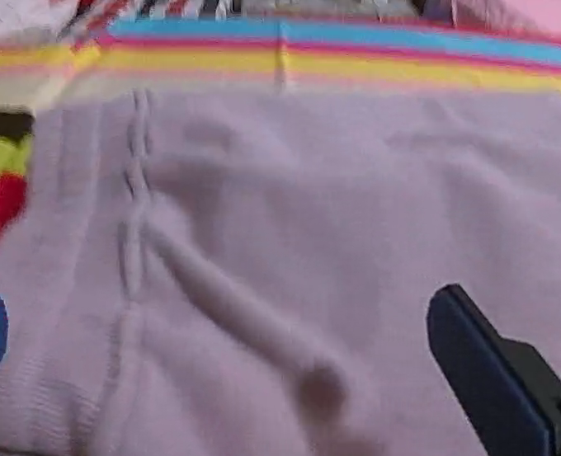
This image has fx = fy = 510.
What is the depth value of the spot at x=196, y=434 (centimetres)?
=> 12.2 centimetres or so.
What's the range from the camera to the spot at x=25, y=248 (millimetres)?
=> Roughly 165 millimetres from the viewpoint.
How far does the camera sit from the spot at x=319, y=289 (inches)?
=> It's about 6.5 inches away.
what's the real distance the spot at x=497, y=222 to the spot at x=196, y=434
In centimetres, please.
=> Around 13.8 centimetres.
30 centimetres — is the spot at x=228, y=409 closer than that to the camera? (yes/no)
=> Yes
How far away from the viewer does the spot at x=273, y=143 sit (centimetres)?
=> 21.2 centimetres.
